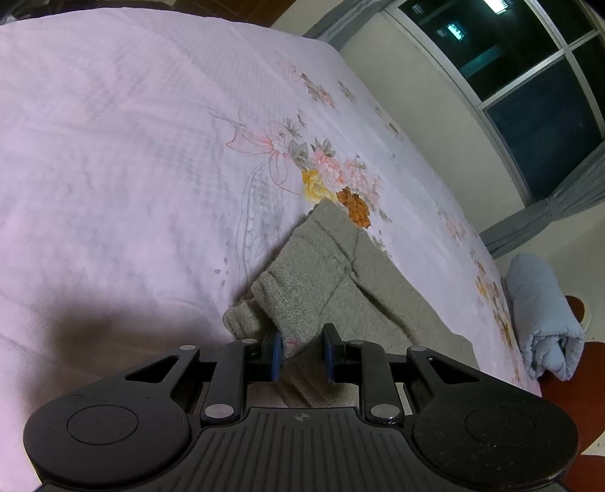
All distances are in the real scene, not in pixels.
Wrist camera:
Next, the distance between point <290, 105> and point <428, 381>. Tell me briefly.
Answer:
It's about 39.7 cm.
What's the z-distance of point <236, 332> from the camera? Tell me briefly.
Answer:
14.8 cm.
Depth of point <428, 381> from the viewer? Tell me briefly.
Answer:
Maybe 7.2 cm.
